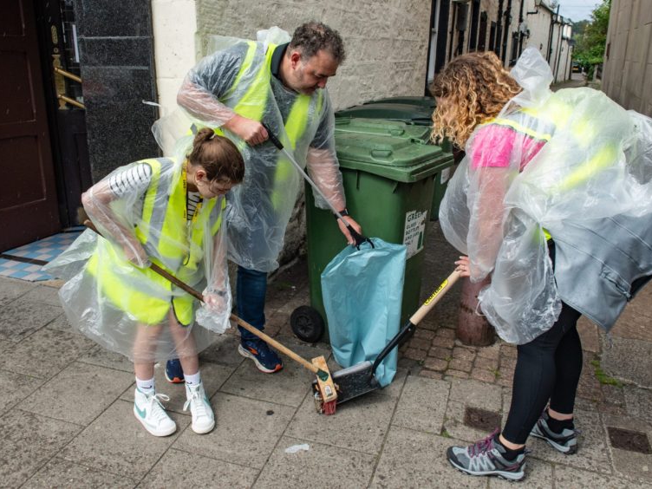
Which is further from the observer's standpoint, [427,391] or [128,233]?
[427,391]

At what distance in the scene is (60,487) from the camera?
237 cm

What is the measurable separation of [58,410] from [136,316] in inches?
28.1

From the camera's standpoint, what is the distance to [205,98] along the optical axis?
2.71m

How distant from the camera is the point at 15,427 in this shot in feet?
8.89

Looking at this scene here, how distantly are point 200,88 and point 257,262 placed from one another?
0.88m

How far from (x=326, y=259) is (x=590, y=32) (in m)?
31.8

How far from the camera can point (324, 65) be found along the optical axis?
266cm

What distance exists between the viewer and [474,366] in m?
3.32

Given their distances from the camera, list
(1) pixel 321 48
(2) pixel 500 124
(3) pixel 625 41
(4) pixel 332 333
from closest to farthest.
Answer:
(2) pixel 500 124
(1) pixel 321 48
(4) pixel 332 333
(3) pixel 625 41

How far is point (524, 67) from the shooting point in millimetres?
2282

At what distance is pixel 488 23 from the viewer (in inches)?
554

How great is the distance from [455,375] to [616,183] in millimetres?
1452

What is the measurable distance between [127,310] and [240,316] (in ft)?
2.62

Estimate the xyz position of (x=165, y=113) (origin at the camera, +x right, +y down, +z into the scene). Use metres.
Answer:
(-0.94, -0.77, 3.57)

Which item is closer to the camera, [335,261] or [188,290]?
[188,290]

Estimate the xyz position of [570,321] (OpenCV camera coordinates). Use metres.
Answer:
(0.91, 0.29, 2.27)

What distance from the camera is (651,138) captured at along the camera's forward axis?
2246mm

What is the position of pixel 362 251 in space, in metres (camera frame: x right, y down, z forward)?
(0.18, 0.03, 3.02)

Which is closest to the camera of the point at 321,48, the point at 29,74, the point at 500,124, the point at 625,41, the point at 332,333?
the point at 500,124

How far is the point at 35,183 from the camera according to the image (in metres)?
4.83

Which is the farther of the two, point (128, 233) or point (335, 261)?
point (335, 261)

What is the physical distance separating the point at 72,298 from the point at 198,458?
0.87 m
